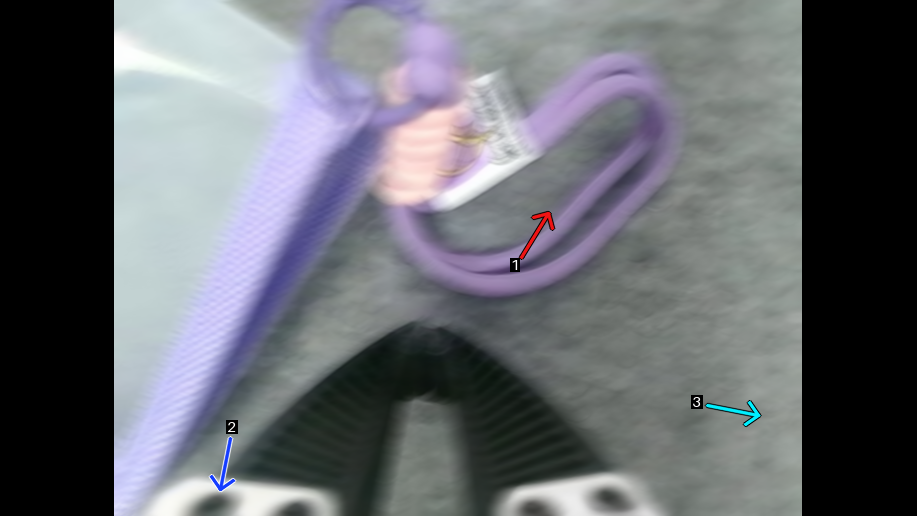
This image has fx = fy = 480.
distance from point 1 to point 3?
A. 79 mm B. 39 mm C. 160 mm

A.

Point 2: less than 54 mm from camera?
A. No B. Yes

A.

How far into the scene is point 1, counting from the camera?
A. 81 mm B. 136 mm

B.

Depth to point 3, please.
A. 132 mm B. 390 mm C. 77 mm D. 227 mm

A.

